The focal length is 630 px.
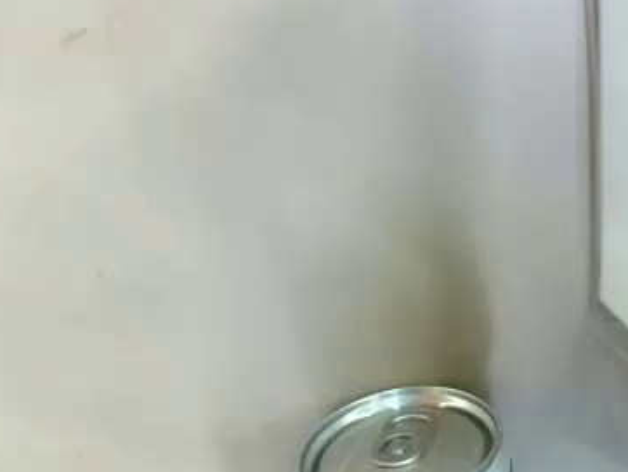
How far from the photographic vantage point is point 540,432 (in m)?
0.17

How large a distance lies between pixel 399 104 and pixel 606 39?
53 mm

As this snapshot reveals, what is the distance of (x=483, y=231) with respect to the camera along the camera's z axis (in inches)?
6.25

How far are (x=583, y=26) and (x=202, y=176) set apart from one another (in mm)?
106

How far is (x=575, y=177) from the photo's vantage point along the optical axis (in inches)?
5.87

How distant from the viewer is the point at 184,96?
164 mm

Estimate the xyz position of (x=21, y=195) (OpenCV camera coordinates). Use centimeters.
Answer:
(-9.2, -1.5, 18.4)

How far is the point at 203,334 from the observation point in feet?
0.61

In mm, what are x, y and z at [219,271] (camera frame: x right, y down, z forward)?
(-27, 10, 178)

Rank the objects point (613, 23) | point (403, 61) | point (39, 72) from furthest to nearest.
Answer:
point (39, 72)
point (403, 61)
point (613, 23)

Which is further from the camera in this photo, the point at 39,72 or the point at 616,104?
the point at 39,72

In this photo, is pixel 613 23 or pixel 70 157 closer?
pixel 613 23

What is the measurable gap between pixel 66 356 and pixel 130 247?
51mm

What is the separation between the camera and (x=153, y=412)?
200 mm

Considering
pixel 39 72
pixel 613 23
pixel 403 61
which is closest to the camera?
pixel 613 23

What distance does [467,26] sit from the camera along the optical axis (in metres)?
0.14

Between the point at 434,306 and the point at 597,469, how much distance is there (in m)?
0.08

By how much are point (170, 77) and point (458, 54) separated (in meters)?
0.07

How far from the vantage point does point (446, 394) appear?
0.16 m

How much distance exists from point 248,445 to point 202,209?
0.258 feet

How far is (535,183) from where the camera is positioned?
152 mm

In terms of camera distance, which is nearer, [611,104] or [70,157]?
[611,104]

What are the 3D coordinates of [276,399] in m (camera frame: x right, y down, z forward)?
(-0.012, 0.050, 0.188)
